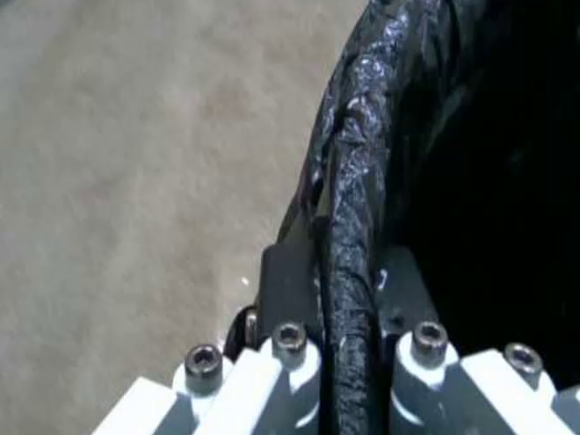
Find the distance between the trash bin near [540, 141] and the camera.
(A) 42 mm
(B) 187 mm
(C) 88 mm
(B)
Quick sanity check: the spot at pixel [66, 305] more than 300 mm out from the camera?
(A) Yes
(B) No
(A)
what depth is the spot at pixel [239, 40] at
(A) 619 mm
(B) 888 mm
(B)
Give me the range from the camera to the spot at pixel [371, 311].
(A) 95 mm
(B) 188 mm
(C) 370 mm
(A)
